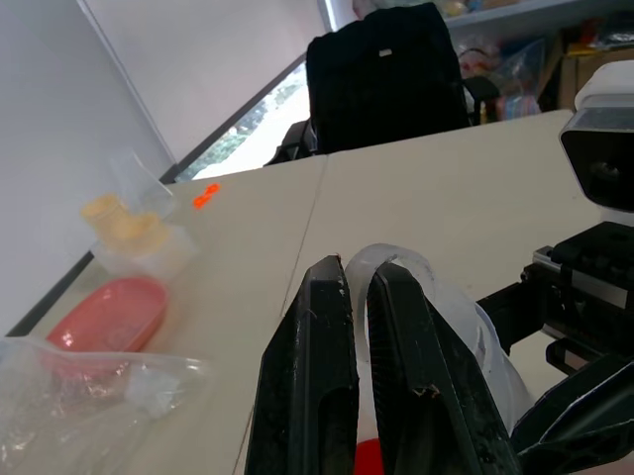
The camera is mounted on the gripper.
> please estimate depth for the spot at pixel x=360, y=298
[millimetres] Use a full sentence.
The spot at pixel x=360, y=298 lies at roughly 97 mm from the camera.
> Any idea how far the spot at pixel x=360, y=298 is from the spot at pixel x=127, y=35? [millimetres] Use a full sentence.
The spot at pixel x=127, y=35 lies at a distance from the spot at pixel x=360, y=298 of about 1035 mm.
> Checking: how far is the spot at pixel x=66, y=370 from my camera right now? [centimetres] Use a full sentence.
The distance between the lens and the spot at pixel x=66, y=370 is 36.7 cm.
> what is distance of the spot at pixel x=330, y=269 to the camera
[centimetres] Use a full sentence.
Measured from the camera, the spot at pixel x=330, y=269 is 8.5 cm away.
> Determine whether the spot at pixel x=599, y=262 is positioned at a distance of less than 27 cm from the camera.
Yep
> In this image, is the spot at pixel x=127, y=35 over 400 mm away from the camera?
Yep
